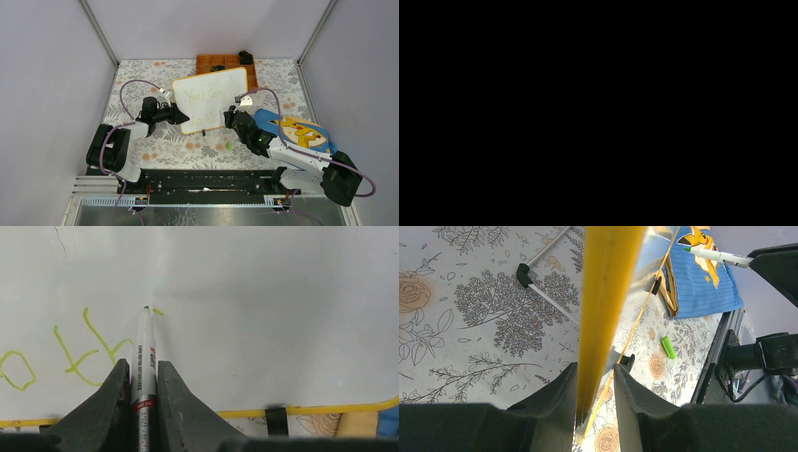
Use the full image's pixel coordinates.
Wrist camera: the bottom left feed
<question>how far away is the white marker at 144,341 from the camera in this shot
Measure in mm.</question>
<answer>165</answer>
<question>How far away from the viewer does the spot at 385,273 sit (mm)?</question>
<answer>209</answer>
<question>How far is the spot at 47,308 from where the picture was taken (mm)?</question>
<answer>226</answer>
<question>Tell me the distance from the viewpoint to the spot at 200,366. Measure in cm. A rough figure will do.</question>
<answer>25</answer>
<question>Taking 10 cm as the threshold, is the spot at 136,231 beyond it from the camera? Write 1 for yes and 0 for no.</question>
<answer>1</answer>
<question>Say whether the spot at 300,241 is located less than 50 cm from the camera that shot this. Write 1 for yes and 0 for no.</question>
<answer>1</answer>
